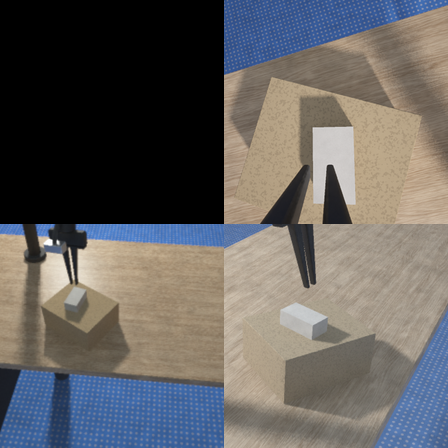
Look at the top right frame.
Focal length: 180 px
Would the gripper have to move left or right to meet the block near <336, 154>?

right

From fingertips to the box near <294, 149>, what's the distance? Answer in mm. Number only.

97

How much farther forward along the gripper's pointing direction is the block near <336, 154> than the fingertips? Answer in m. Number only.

0.054

